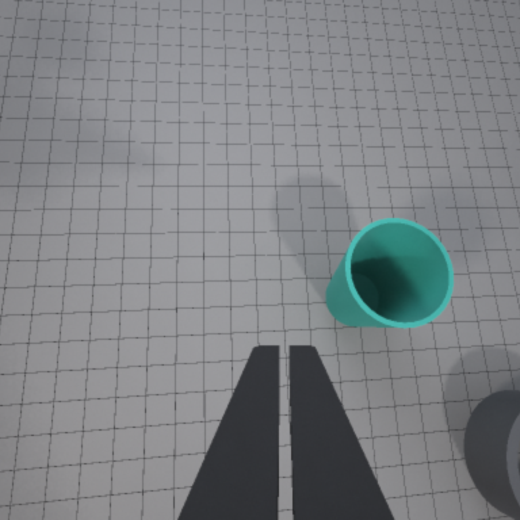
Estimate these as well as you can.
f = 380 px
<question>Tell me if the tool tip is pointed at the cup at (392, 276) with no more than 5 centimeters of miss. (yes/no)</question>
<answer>no</answer>
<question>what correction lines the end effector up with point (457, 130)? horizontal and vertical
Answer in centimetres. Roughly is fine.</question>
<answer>right: 17 centimeters, up: 5 centimeters</answer>
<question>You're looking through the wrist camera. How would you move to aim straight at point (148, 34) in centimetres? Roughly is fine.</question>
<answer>left: 12 centimeters, up: 14 centimeters</answer>
